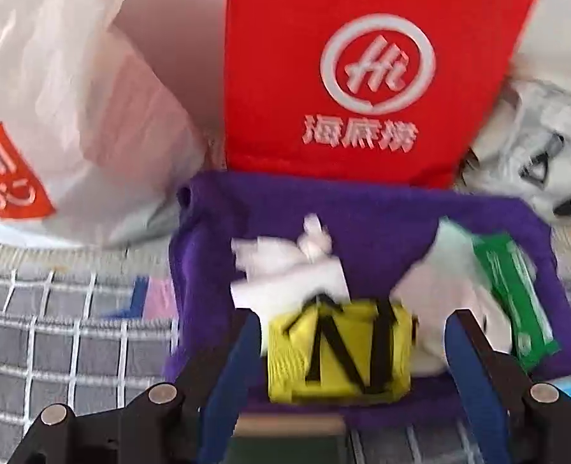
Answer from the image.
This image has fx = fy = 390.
Measured from the camera, the spot at pixel x=220, y=307 is 29cm away.
The distance from the camera to the spot at pixel x=166, y=282 comes out to 32cm.
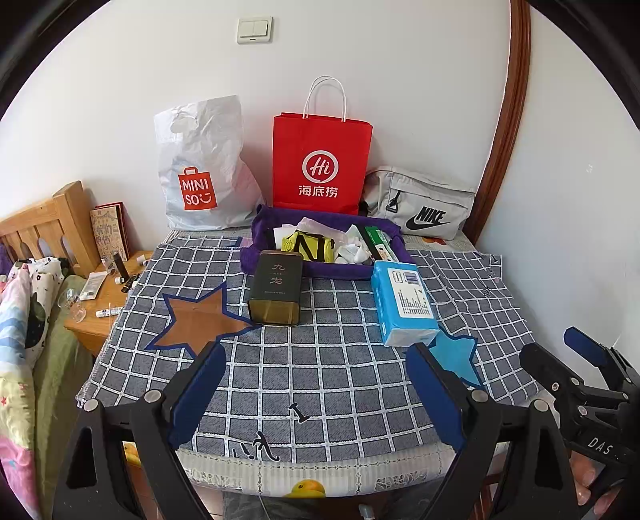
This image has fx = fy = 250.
Measured from the camera, the spot at pixel x=232, y=479 is 21cm away.
The distance from the camera to the spot at pixel x=501, y=153 comes out to 58cm.
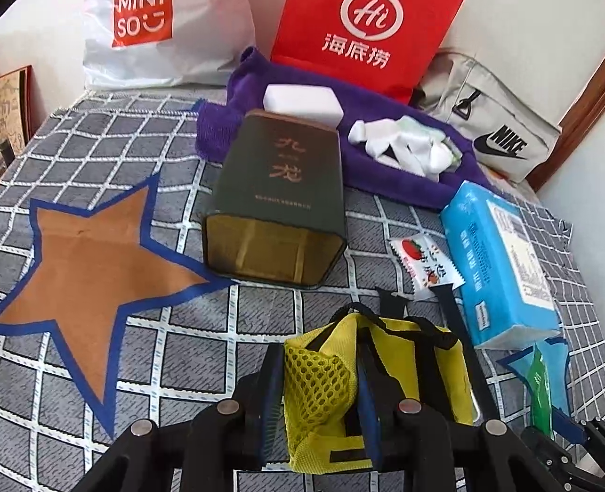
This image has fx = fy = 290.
Measured from the camera, the spot at pixel x=149, y=92 is 30cm away.
The distance from the camera to the spot at pixel x=310, y=283 comes out to 19cm.
